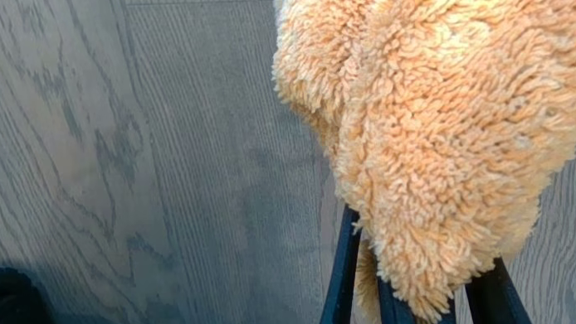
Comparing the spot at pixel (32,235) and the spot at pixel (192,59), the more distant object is the spot at pixel (32,235).
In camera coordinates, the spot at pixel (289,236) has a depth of 0.467 meters.
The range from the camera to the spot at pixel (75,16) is 0.421 meters.
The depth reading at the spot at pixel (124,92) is 0.438 meters.
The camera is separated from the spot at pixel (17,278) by 0.492 meters.
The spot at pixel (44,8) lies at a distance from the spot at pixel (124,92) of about 0.079 meters.
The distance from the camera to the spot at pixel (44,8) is 0.423 meters.
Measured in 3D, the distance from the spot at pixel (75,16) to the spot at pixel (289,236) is 0.236 meters.
